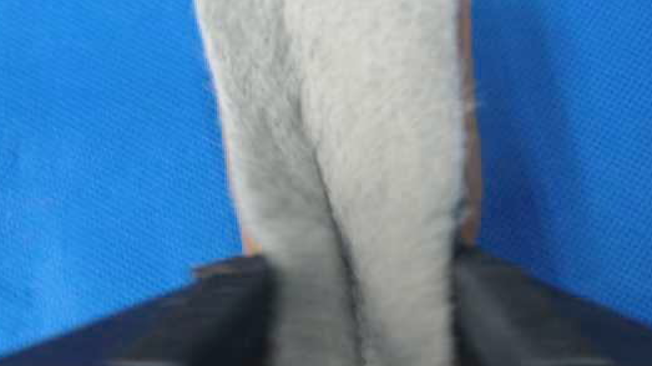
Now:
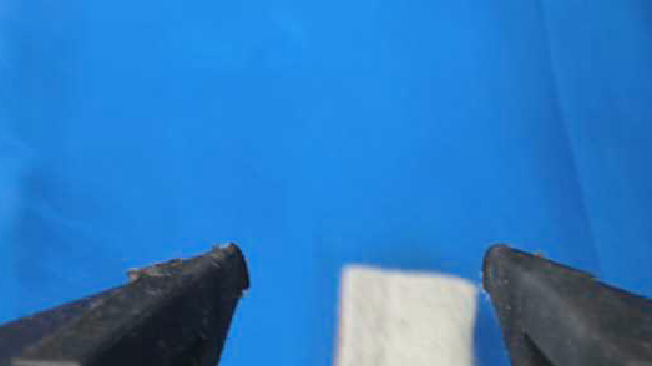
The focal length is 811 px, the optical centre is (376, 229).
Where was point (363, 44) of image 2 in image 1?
out of view
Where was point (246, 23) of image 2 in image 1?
out of view
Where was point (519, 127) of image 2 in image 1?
out of view
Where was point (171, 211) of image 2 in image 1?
out of view
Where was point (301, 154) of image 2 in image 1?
out of view
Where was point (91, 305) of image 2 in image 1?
on the gripper
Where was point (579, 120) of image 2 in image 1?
out of view
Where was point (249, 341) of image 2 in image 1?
[65, 112]
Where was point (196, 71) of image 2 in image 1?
out of view
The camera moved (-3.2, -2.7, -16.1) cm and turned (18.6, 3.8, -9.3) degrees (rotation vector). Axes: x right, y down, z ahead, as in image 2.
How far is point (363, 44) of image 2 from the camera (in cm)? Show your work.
In image 1: out of view, so can't triangulate
Depth ~ 42.3 cm
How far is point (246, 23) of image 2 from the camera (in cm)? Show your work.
In image 1: out of view, so can't triangulate
Depth ~ 42.4 cm
